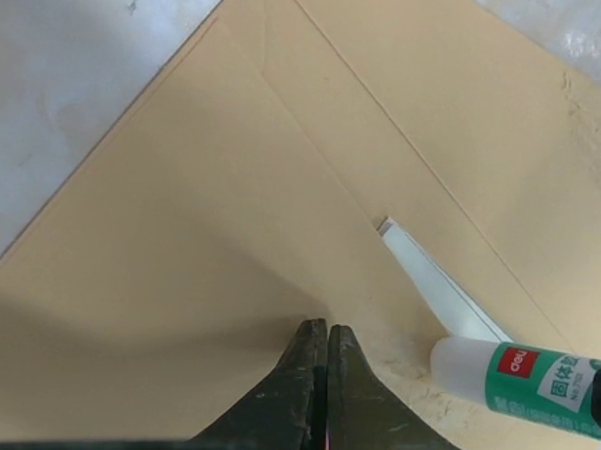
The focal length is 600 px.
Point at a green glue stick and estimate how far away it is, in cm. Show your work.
Position in the image: (528, 381)
Edges: (514, 416), (529, 347)
Size in the image = sqrt((529 - 514)**2 + (416 - 347)**2) = 71 px
True size ~ 1.8 cm
Distance = focal length * true size / size in the image = 600 * 1.8 / 71 = 15.2 cm
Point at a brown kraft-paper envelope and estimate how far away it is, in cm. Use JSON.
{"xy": [353, 104], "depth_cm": 13.8}
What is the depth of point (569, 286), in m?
0.199
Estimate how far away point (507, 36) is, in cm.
15.5
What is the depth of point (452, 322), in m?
0.176
